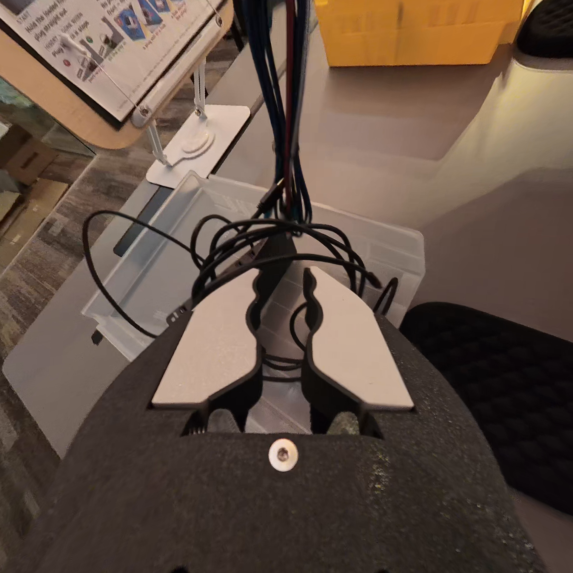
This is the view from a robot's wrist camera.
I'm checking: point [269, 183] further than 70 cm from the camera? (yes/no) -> No.
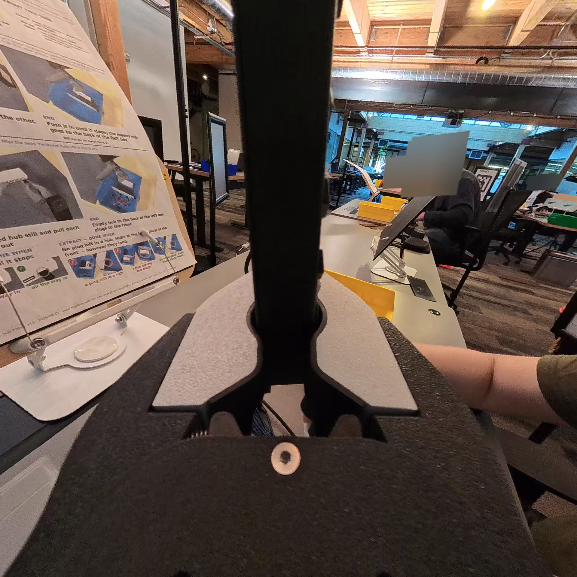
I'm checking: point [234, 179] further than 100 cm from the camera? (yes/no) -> Yes.
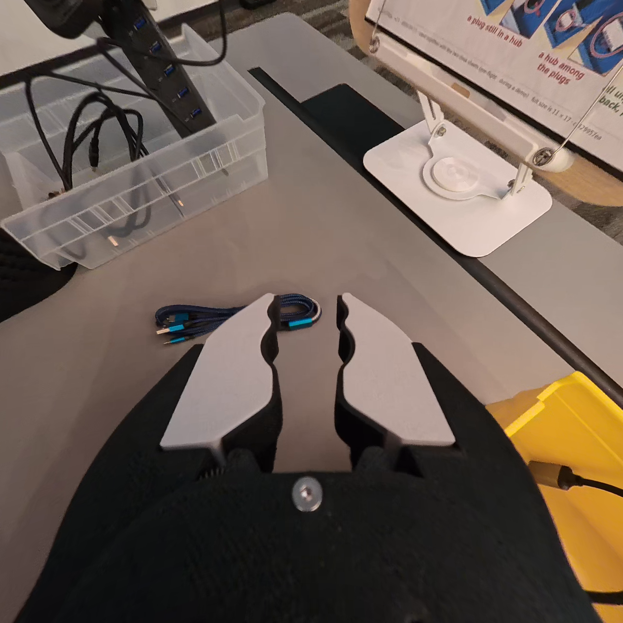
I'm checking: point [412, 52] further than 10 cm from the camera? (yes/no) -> Yes.
